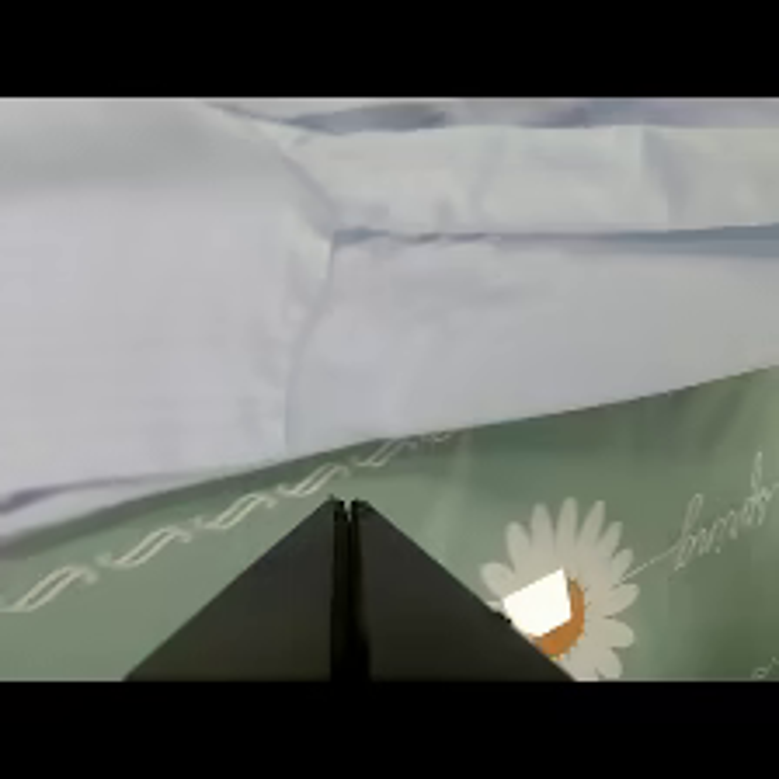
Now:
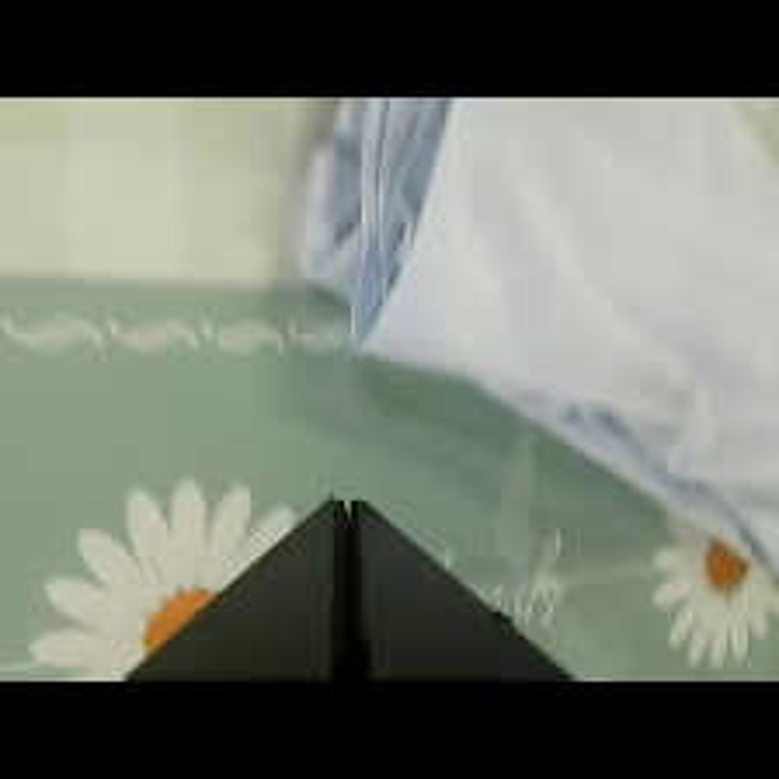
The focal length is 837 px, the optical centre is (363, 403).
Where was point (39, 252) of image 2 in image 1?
out of view
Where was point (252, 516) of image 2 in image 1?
out of view
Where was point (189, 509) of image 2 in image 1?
out of view
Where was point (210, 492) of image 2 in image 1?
out of view
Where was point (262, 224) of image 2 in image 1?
out of view
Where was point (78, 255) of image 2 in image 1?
out of view
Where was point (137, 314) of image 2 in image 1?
out of view
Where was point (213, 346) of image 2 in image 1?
out of view
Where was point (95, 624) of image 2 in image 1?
out of view
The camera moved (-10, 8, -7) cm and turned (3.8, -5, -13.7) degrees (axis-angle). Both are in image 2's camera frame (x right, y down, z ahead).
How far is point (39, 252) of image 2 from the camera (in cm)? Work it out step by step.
In image 1: out of view, so can't triangulate
Depth by eye ≈ 28.1 cm
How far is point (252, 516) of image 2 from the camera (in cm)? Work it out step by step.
In image 1: out of view, so can't triangulate
Depth by eye ≈ 33.1 cm
